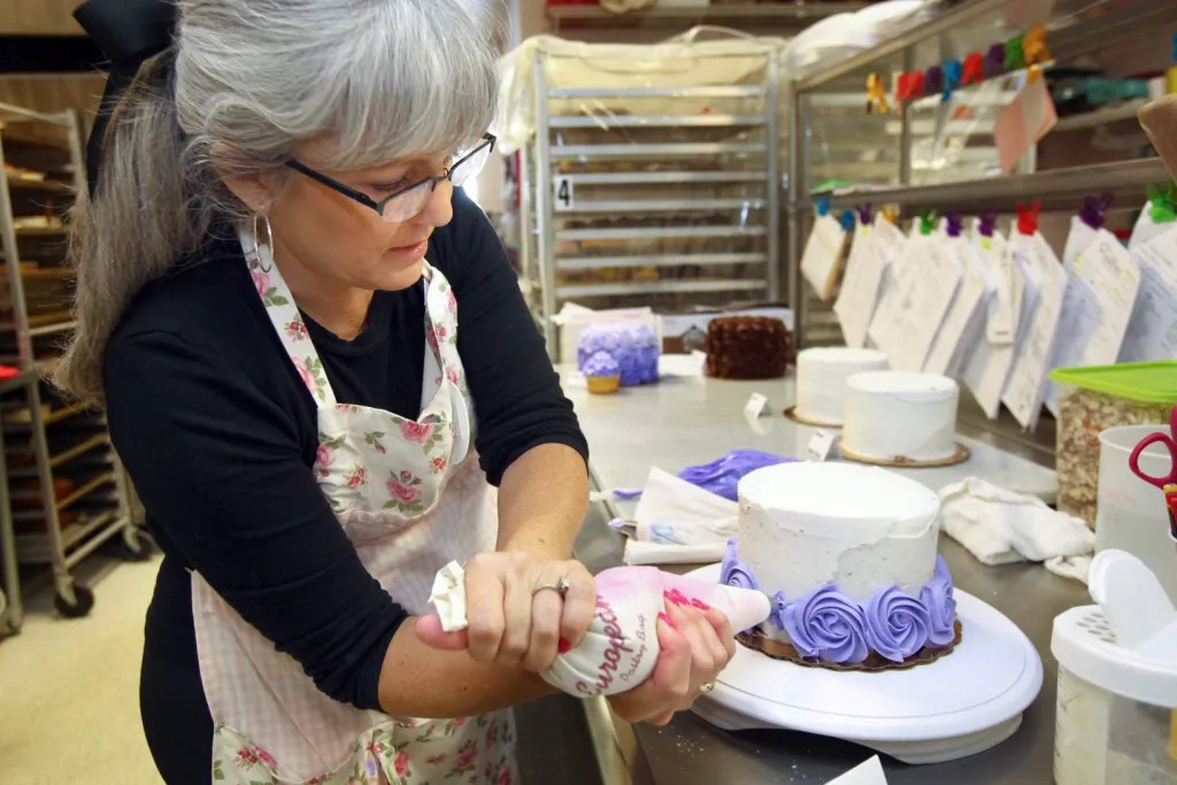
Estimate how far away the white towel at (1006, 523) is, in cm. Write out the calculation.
Edge pixels: (937, 494), (1095, 545)
Actual size ≈ 20.5 cm
Size in the image = √((1095 − 937)² + (545 − 494)²) = 166 px
Focal length ≈ 910 px
Distance from the camera = focal length × actual size / size in the image = 910 × 20.5 / 166 = 112.4 cm
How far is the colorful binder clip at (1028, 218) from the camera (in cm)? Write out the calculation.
Edge pixels: (1030, 202), (1030, 235)
Actual size ≈ 5.6 cm
Size in the image = 235 − 202 = 33 px
Distance from the camera = focal length × actual size / size in the image = 910 × 5.6 / 33 = 154.4 cm
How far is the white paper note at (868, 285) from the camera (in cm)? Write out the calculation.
Edge pixels: (890, 222), (845, 342)
Actual size ≈ 29.5 cm
Size in the image = √((890 − 845)² + (342 − 222)²) = 128 px
Distance from the camera = focal length × actual size / size in the image = 910 × 29.5 / 128 = 209.7 cm
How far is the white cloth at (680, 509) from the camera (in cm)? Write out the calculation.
Edge pixels: (634, 515), (738, 515)
Actual size ≈ 13.4 cm
Size in the image = 738 − 634 = 104 px
Distance from the camera = focal length × actual size / size in the image = 910 × 13.4 / 104 = 117.2 cm
